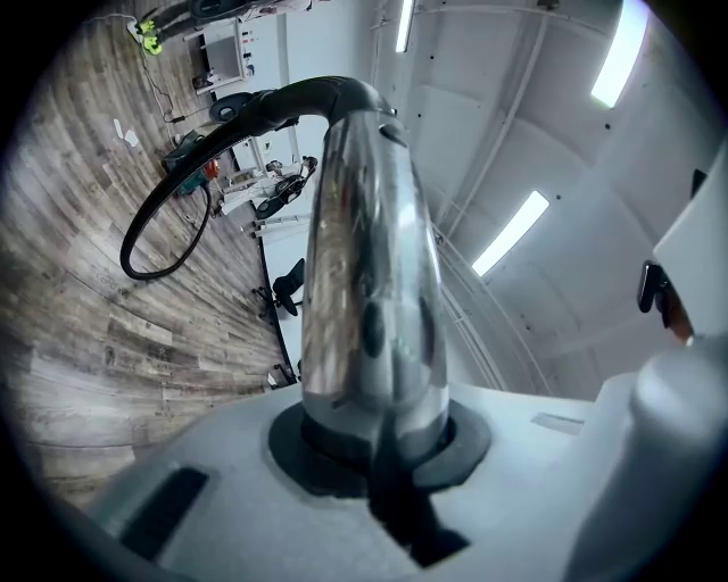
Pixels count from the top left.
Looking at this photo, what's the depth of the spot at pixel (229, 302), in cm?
Close to 152.8 centimeters.

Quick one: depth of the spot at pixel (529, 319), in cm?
Around 206.4 centimeters.

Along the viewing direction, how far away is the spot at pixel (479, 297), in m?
That's 2.545 meters.

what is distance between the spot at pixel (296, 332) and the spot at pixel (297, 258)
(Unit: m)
I get 1.508 meters.

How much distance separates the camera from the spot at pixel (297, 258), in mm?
The spot at pixel (297, 258) sits about 3296 millimeters away.

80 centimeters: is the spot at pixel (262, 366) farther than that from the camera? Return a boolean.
true

